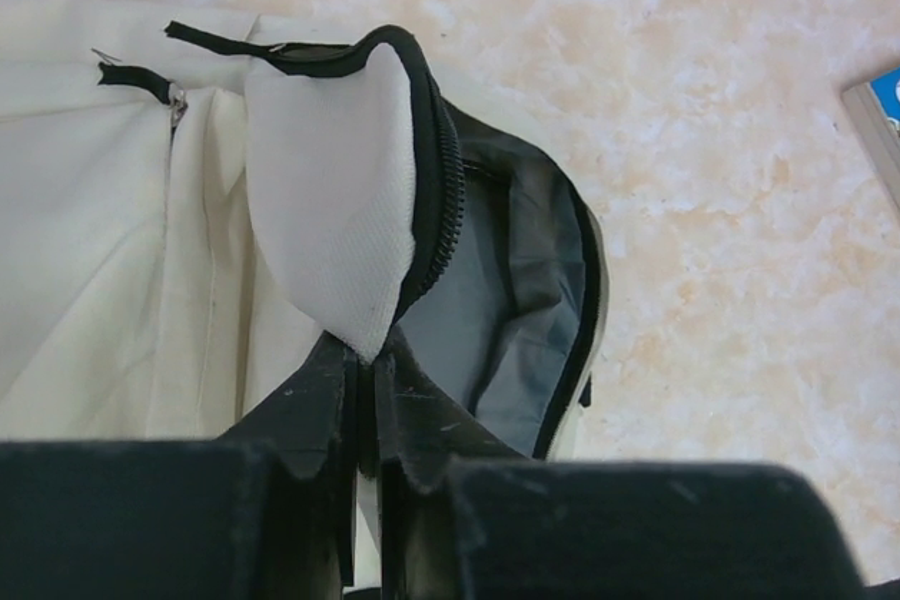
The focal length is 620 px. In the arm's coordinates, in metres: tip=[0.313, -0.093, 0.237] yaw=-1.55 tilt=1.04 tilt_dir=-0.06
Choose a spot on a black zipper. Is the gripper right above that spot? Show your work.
Black zipper: at (432, 248)
Spot straight below the gripper: (315, 348)
Offset right in the image ≈ 0.009 m
Offset up in the image ≈ 0.016 m
Image right, in the arm's axes = (cos(yaw), sin(yaw)) = (cos(-1.55), sin(-1.55)) = (0.021, -1.000)
Image up, in the arm's axes = (-sin(yaw), cos(yaw)) = (1.000, 0.021)
Move = offset right × image right + offset up × image up = 0.009 × (0.021, -1.000) + 0.016 × (1.000, 0.021) = (0.016, -0.009) m
Goal = tip + move = (0.313, -0.093) + (0.016, -0.009) = (0.329, -0.102) m
Length of the move = √(0.016² + (-0.009)²) = 0.018 m
Lined up (within 0.02 m)? 0.018 < 0.02, so yes
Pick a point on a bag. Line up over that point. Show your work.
Bag: at (142, 199)
Spot straight below the gripper: (315, 348)
Offset right in the image ≈ -0.080 m
Offset up in the image ≈ 0.060 m
Image right, in the arm's axes = (cos(yaw), sin(yaw)) = (cos(-1.55), sin(-1.55)) = (0.021, -1.000)
Image up, in the arm's axes = (-sin(yaw), cos(yaw)) = (1.000, 0.021)
Move = offset right × image right + offset up × image up = -0.080 × (0.021, -1.000) + 0.060 × (1.000, 0.021) = (0.058, 0.081) m
Goal = tip + move = (0.313, -0.093) + (0.058, 0.081) = (0.371, -0.012) m
Length of the move = √(0.058² + 0.081²) = 0.100 m
Lined up before moving (within 0.02 m)? 0.100 ≥ 0.02, so no
